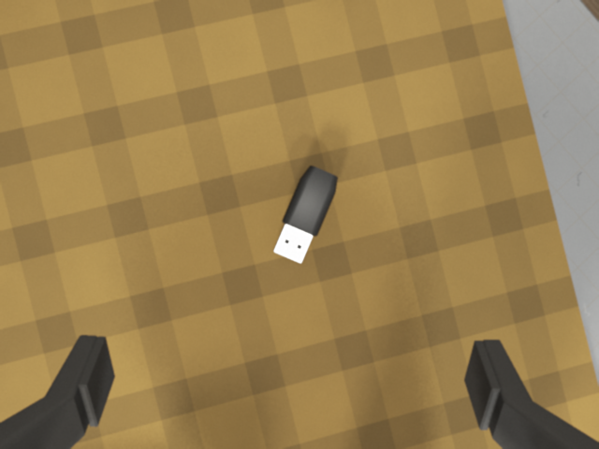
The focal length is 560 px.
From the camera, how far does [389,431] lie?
23.1 cm

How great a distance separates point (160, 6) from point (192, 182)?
0.072 meters

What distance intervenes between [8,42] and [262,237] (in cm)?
12.6

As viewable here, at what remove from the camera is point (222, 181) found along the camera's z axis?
227mm

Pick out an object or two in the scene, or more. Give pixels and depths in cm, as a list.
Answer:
- USB stick [306,212]: 22.0 cm

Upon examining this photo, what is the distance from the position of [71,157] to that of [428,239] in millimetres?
147

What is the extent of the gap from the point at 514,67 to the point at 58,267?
20.3 centimetres

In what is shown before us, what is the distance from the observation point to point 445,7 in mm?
235

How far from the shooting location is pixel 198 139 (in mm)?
227

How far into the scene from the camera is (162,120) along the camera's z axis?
22.6 centimetres

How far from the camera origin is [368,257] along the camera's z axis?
0.231 metres

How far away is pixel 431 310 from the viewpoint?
0.233m

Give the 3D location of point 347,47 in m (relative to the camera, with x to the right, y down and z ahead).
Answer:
(0.020, -0.073, 0.232)

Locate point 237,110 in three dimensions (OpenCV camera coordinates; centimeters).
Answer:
(-2.5, -4.6, 22.8)

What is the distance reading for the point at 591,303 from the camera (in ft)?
0.788
